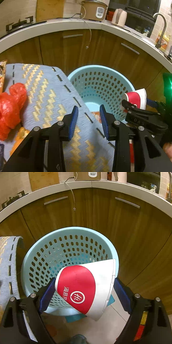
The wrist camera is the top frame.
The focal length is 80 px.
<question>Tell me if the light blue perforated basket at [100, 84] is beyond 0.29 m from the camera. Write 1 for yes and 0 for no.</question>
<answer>1</answer>
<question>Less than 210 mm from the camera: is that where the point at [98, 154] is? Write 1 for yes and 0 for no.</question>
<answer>1</answer>
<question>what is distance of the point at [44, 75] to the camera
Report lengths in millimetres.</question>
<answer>188 mm</answer>
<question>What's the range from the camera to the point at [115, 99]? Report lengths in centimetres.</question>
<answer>38.9 cm</answer>
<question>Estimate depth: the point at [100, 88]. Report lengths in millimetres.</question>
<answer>434 mm</answer>
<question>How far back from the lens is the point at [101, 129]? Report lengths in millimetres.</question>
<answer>144 mm</answer>
